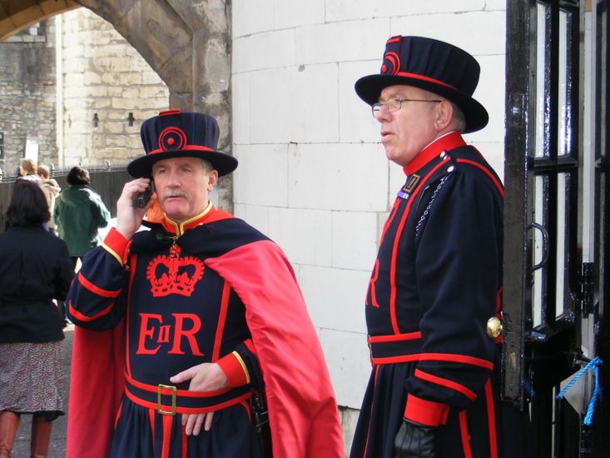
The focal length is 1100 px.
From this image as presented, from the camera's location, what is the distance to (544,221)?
2.63 meters

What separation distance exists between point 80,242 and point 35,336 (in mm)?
4686

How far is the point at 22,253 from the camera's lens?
5.82 meters

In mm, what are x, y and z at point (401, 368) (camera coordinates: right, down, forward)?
(243, 350, 2764)

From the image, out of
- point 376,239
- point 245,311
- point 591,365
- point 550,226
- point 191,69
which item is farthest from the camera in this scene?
point 191,69

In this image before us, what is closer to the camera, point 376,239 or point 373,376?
point 373,376

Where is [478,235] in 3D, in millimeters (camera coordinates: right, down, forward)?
(414, 15, 2633)

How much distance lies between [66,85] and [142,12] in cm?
1351

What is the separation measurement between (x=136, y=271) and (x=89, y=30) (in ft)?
56.1

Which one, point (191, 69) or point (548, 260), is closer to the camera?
point (548, 260)

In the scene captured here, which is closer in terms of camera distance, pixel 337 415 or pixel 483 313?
pixel 483 313

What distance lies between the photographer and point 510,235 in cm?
227

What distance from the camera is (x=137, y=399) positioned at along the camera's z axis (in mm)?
3409

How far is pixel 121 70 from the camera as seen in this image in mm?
19806

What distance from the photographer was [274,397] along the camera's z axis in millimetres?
3426

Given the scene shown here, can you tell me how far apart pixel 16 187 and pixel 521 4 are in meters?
4.21

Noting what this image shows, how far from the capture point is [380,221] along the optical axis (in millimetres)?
5624

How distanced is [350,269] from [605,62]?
3640mm

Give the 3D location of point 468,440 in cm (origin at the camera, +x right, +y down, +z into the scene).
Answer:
(39, 51, 266)

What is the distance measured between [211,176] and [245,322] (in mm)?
537

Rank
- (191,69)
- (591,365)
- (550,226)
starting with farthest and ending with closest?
1. (191,69)
2. (550,226)
3. (591,365)

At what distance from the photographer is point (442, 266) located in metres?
2.61

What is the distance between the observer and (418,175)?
2.83 metres
